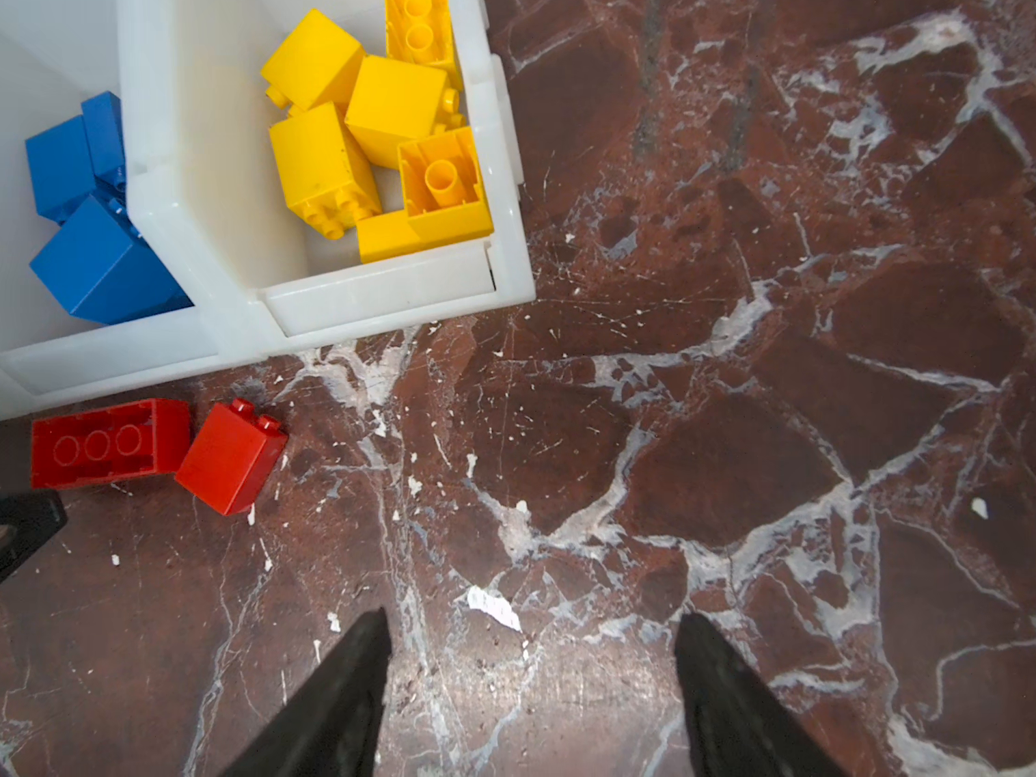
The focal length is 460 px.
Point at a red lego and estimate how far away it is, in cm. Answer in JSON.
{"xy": [121, 442], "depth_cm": 21.2}
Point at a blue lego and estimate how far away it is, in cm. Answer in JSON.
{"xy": [99, 268], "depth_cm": 19.0}
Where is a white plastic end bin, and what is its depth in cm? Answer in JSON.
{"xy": [12, 35], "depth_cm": 22.2}
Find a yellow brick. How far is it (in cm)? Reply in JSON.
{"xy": [326, 174], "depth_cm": 20.0}
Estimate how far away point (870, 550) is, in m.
0.19
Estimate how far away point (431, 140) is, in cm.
18.6
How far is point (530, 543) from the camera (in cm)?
20.5
